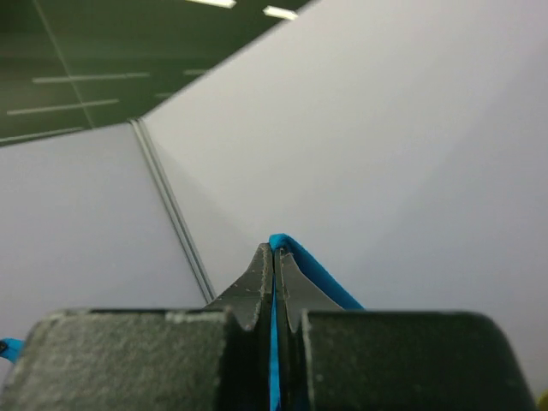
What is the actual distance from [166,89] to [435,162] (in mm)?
2963

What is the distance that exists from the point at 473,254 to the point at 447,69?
308 millimetres

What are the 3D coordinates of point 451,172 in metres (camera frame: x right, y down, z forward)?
(0.285, -0.060, 0.545)

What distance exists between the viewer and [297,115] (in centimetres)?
66.8

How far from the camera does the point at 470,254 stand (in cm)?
57.4

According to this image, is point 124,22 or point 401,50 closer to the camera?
point 401,50

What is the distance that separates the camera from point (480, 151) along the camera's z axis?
1.682ft

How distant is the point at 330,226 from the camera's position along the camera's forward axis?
0.718 m

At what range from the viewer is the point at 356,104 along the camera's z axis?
594mm

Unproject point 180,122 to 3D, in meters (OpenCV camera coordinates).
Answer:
(-0.254, -0.225, 0.873)

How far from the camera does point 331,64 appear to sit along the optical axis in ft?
1.953

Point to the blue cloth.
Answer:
[312, 270]

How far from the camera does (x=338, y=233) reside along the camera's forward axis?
713mm

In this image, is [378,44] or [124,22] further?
[124,22]

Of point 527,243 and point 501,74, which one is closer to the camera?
point 501,74

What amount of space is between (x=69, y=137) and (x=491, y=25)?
2.928 ft

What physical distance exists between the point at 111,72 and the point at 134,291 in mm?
2314

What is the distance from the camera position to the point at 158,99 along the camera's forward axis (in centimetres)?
310.9
